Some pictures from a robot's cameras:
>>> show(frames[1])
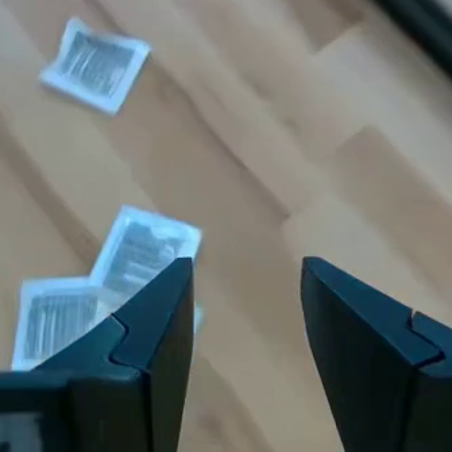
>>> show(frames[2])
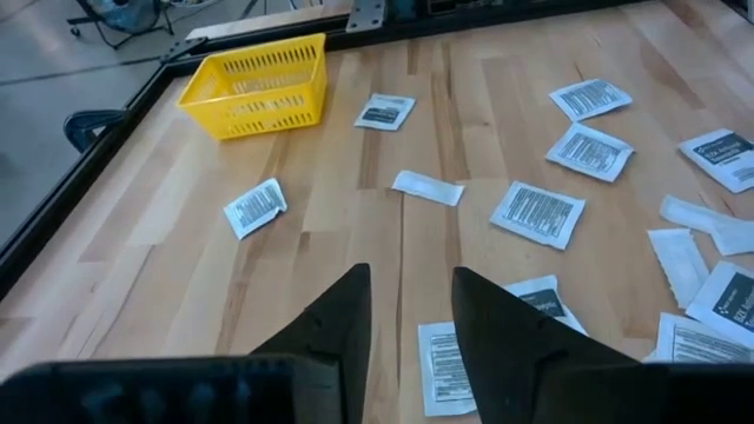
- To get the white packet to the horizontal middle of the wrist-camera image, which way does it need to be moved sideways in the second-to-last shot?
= right
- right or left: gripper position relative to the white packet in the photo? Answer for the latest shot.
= left
